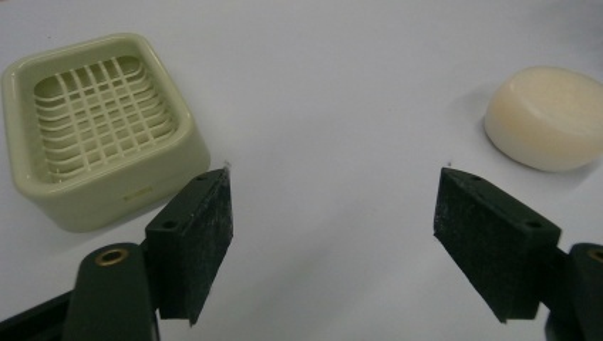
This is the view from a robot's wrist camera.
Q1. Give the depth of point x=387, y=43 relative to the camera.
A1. approximately 26.8cm

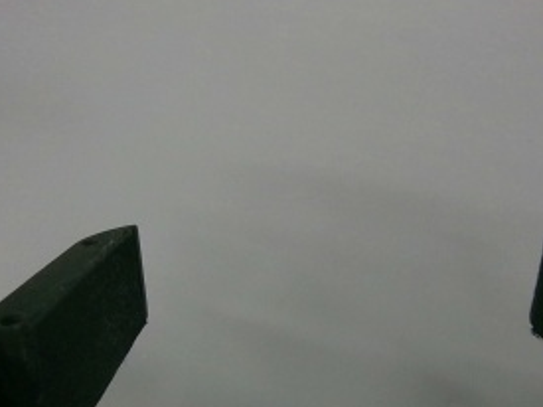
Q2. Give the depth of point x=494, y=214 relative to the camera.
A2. approximately 14.9cm

